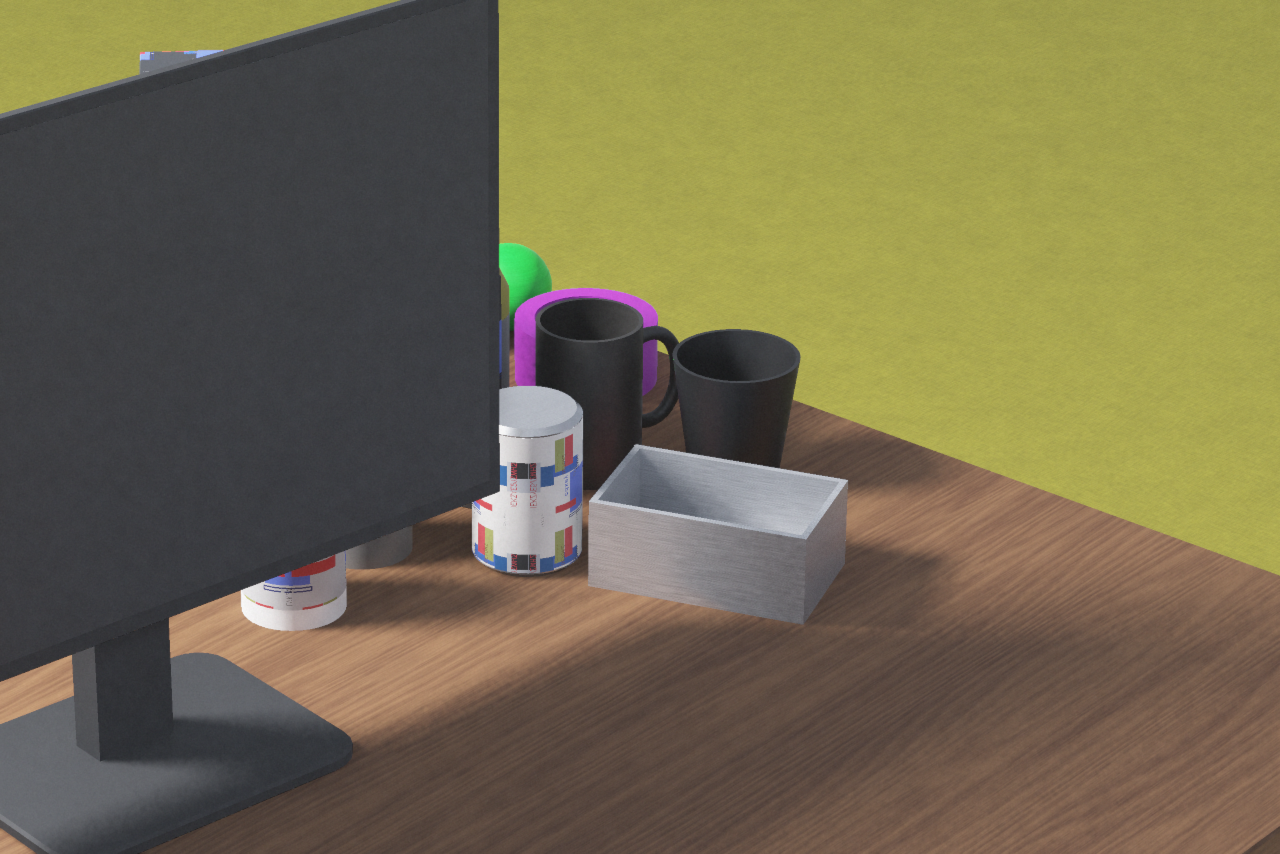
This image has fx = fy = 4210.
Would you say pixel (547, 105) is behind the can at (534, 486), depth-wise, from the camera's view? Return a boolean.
true

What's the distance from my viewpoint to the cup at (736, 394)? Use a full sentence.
The picture puts the cup at (736, 394) at a depth of 2.87 m.

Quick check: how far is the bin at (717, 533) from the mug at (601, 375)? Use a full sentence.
Measured in 3D, the distance from the bin at (717, 533) to the mug at (601, 375) is 0.19 m.

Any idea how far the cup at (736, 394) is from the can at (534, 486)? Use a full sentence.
The Euclidean distance from the cup at (736, 394) to the can at (534, 486) measures 0.18 m.

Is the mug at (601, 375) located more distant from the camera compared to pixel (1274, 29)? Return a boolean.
false

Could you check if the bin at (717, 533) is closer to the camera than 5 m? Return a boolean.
true

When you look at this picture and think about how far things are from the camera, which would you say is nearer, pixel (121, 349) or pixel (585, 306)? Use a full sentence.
From the camera's viewpoint, the closer of pixel (121, 349) and pixel (585, 306) is pixel (121, 349).

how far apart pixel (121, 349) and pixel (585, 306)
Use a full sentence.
In the real scene, pixel (121, 349) and pixel (585, 306) are separated by 0.56 m, point to point.

